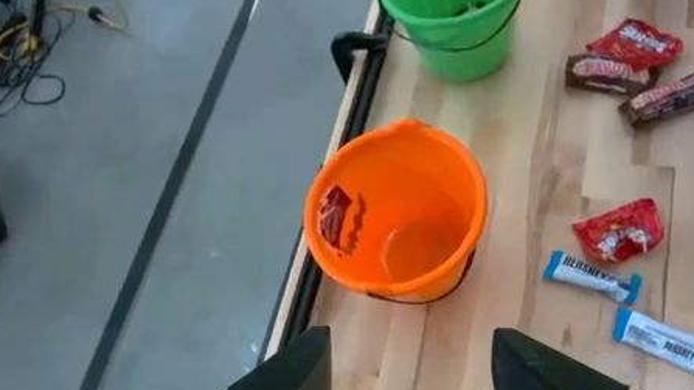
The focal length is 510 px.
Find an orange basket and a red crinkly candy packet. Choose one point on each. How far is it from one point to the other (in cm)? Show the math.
Orange basket: pixel (396, 204), depth ~ 55.7 cm
Red crinkly candy packet: pixel (634, 44), depth ~ 57.2 cm
Difference in the image plane ~ 33.1 cm
Depth difference = 57.2 - 55.7 = 1.5 cm
Total distance = sqrt(difference in the image plane**2 + depth difference**2) = sqrt(33.1**2 + 1.5**2) = 33.1 cm
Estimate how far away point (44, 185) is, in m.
2.063
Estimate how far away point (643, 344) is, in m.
0.461
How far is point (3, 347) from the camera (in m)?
1.820
